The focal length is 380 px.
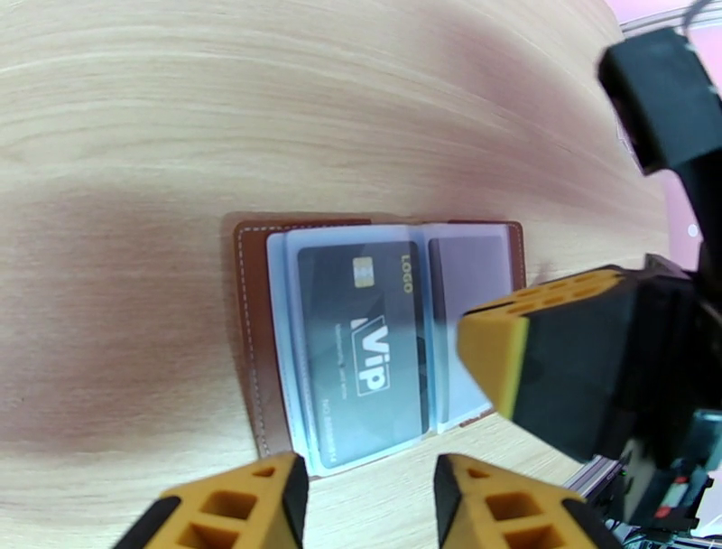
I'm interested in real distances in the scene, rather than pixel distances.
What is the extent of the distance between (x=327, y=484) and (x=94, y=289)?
4.84 inches

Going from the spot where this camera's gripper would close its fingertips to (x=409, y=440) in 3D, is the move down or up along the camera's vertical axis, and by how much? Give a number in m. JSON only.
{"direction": "down", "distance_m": 0.021}

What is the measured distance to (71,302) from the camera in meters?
0.10

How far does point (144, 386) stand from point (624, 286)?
0.526 ft

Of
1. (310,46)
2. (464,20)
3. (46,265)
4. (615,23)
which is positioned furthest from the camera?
(615,23)

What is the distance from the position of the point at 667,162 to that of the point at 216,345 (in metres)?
0.16

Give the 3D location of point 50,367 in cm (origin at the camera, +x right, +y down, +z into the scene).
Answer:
(-10.9, 2.9, 9.3)

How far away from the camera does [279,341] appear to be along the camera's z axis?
131 mm

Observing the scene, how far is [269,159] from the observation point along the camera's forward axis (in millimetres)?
137

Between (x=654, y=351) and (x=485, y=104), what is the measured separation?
0.570 ft

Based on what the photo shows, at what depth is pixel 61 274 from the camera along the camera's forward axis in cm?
9.7

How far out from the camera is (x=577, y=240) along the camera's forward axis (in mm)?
258

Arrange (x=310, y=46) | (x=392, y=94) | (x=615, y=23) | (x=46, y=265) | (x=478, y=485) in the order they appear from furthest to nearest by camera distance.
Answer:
(x=615, y=23)
(x=392, y=94)
(x=310, y=46)
(x=46, y=265)
(x=478, y=485)

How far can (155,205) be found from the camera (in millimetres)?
115

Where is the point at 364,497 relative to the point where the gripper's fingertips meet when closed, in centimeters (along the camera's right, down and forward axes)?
(-0.2, 5.3, 6.8)

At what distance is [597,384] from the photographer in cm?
9.5

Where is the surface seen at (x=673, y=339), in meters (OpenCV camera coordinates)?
(0.092, 0.017, 0.081)

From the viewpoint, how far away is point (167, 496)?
0.06m

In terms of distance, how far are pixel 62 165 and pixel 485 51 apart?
0.25 meters

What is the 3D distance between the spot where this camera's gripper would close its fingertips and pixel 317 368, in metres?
0.05

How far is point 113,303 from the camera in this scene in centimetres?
10.7

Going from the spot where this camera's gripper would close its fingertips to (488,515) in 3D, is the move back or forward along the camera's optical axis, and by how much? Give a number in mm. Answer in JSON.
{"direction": "back", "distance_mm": 29}

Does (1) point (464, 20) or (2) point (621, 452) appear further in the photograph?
(1) point (464, 20)

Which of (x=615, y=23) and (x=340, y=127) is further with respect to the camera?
(x=615, y=23)

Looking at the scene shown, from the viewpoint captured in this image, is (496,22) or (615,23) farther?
(615,23)

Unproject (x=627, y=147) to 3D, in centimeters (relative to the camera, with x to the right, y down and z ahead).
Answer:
(31.2, -15.9, 34.0)

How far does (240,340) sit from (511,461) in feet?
0.63
